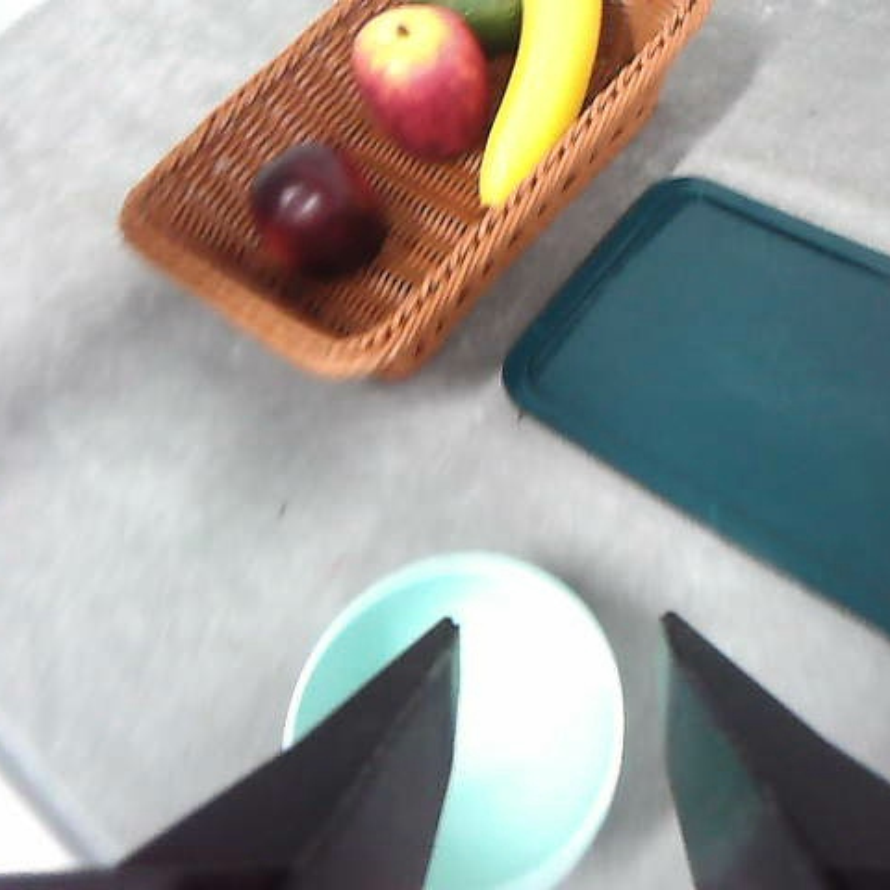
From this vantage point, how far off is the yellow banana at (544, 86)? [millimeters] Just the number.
420

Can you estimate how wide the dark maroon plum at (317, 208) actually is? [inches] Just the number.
2.4

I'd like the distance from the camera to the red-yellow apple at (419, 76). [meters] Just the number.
0.427

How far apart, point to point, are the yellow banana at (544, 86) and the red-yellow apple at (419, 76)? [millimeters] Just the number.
64

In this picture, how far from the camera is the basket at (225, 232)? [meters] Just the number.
0.464

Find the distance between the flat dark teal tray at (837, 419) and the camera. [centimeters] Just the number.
37.0

